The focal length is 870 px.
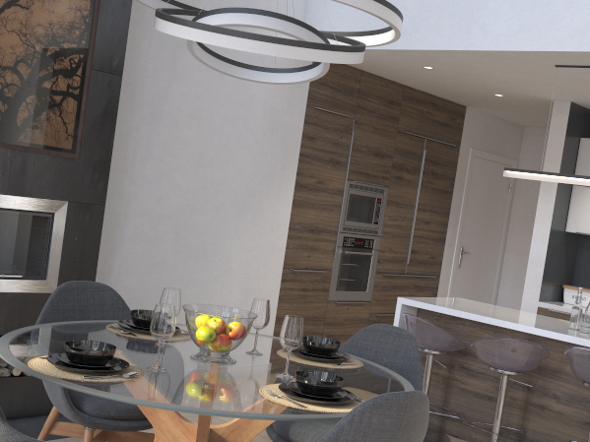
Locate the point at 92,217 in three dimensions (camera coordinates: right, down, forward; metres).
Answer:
(-1.14, -0.02, 5.01)

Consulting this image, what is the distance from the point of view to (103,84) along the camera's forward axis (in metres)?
4.97

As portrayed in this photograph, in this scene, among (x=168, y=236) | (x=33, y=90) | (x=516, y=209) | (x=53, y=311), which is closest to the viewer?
(x=53, y=311)

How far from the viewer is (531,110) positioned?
7.89 meters

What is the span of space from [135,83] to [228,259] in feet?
4.75

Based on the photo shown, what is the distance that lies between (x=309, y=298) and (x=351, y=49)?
414 cm

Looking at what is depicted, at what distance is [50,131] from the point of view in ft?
15.6

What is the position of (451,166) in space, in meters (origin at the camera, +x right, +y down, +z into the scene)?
(1.49, -0.52, 8.26)

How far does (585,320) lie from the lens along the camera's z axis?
516cm

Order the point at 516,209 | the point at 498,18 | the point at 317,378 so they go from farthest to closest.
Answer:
1. the point at 516,209
2. the point at 498,18
3. the point at 317,378

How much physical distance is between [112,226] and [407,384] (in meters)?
2.78

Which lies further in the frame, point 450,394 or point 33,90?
point 450,394

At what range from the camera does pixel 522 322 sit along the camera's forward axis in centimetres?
530

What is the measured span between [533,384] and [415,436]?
2866 millimetres

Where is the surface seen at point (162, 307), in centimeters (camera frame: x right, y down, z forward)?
(-44, 29, 292)

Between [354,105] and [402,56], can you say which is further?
[354,105]

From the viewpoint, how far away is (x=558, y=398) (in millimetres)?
5175

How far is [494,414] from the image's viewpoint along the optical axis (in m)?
5.17

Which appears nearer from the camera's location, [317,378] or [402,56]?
[317,378]

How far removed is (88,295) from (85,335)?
0.66m

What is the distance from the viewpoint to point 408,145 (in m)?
7.70

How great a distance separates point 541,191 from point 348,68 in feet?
6.15

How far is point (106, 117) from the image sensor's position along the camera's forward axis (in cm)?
500
